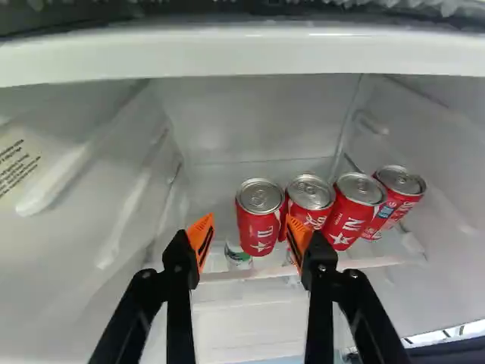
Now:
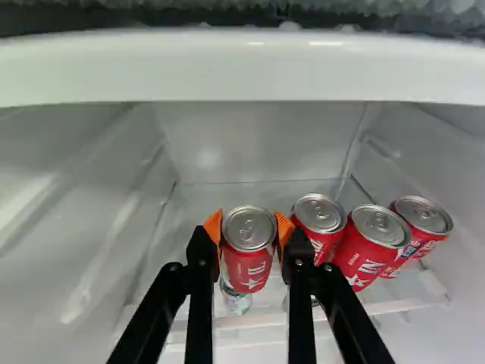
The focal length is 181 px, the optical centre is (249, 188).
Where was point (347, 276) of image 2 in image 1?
[334, 236]
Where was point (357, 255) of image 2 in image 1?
[341, 214]
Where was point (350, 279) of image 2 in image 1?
[336, 237]
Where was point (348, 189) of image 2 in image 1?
[341, 166]
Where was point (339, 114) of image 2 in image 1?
[333, 94]
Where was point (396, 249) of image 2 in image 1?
[373, 206]
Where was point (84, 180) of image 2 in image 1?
[107, 153]
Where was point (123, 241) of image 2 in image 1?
[140, 209]
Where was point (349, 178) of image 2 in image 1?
[343, 157]
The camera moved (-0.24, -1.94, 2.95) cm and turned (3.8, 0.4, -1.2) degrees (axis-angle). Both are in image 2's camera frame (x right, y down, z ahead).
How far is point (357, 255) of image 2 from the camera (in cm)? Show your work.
Match in image 1: (341, 214)
Lens distortion: small
Without the rotation = (341, 214) rotated by (-3.8, -0.4, 1.2) degrees = (340, 228)
Disparity in y = 228 − 255 = -27 px
Pixels from centre = 228 − 188 = 40 px
Depth = (focal length × move down − pixels from centre × move ahead) / disparity = (181 × (-1.94) − 40 × 2.95) / (-27) = (-351.14 − 118) / (-27) = -469.14 / (-27) = 17.4 cm
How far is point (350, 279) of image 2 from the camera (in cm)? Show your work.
Match in image 1: (336, 237)
Lens distortion: small
Without the rotation = (336, 237) rotated by (-3.8, -0.4, 1.2) degrees = (335, 252)
Disparity in y = 252 − 279 = -27 px
Pixels from centre = 252 − 188 = 64 px
Depth = (focal length × move down − pixels from centre × move ahead) / disparity = (181 × (-1.94) − 64 × 2.95) / (-27) = (-351.14 − 188.8) / (-27) = -539.94 / (-27) = 20.0 cm
